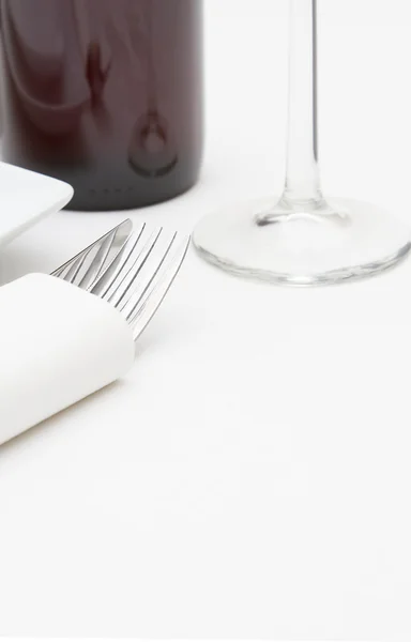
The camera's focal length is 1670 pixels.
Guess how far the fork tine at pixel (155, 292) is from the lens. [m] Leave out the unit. 0.551
